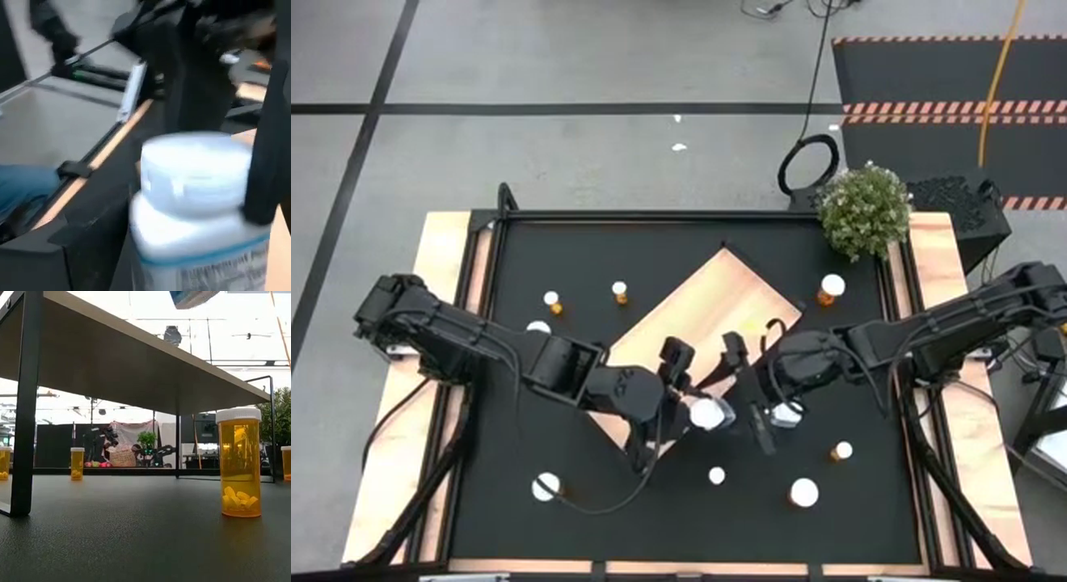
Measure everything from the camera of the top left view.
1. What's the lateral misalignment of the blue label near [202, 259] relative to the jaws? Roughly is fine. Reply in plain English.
The horizontal offset in the image from the tool tip to the blue label near [202, 259] is 4 mm left.
